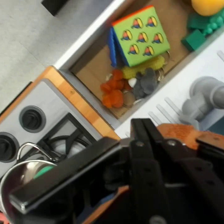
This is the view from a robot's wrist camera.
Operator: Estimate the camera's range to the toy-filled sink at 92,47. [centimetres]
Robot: 44.9 cm
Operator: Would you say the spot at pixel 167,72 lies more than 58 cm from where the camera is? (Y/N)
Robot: N
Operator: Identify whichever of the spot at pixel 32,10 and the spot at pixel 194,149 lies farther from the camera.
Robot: The spot at pixel 32,10
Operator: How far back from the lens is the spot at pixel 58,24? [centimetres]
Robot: 93.0 cm
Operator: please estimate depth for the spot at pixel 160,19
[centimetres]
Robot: 44.6 cm
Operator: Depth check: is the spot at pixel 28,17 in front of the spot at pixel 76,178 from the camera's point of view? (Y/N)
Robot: N
